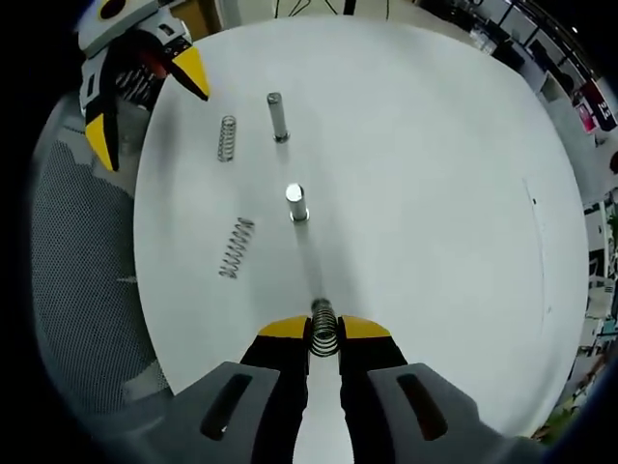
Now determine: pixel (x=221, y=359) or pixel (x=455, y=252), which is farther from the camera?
Pixel (x=455, y=252)

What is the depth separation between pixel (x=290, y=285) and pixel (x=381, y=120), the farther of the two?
36 mm

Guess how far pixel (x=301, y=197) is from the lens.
120 mm

